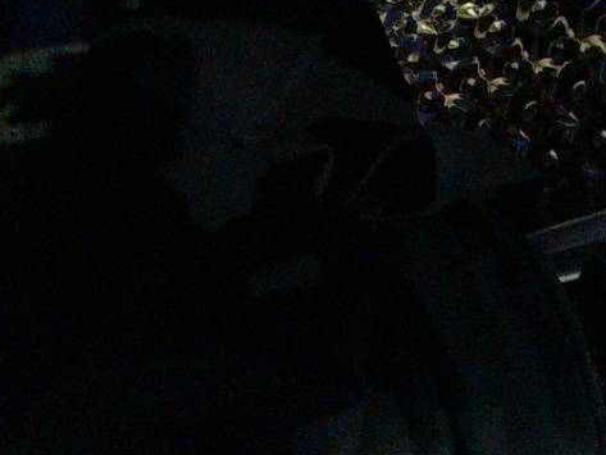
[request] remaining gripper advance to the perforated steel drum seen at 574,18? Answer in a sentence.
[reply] Ignoring sideways offset, the perforated steel drum seen at 574,18 is ahead of the fingertips along the approach axis by 0.253 m.
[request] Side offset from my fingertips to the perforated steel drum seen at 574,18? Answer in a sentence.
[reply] Measured sideways from the fingers, the position of the perforated steel drum seen at 574,18 is 0.155 m to the right.
